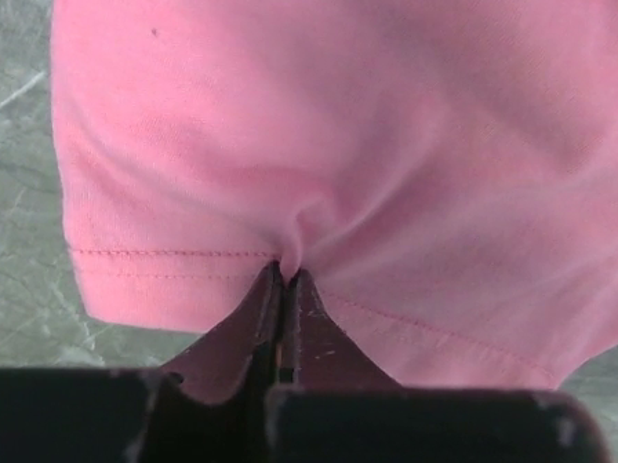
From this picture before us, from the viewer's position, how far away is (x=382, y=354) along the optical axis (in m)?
0.165

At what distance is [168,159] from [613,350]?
14.6 centimetres

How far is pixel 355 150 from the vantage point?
0.428 ft

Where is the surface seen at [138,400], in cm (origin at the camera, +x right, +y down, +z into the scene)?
(-1.1, 1.0, 3.4)

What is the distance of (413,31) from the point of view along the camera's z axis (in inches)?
4.56

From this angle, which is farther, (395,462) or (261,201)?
(261,201)

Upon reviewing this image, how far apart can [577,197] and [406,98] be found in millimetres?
51

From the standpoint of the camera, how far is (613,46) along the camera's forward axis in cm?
11.4

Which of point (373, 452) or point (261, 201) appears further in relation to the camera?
point (261, 201)

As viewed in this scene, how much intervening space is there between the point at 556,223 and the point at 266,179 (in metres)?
0.075

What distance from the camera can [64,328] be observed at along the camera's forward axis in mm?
165

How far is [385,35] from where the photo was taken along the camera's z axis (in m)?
0.117

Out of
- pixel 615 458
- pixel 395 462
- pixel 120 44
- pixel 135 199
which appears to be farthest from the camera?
pixel 615 458

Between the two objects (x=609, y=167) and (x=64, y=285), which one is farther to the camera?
(x=64, y=285)

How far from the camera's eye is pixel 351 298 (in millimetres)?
156

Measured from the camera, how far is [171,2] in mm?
112

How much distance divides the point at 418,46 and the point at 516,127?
0.031 meters

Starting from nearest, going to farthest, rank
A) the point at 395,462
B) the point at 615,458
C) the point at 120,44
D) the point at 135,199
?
the point at 395,462 < the point at 120,44 < the point at 135,199 < the point at 615,458

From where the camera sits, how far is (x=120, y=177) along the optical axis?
13.4 centimetres

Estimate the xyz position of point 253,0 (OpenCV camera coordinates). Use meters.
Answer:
(-0.012, -0.049, 0.112)

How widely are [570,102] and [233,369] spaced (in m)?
0.095

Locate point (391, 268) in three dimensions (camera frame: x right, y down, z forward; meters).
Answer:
(0.023, 0.010, 0.149)

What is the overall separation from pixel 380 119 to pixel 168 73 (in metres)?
0.049
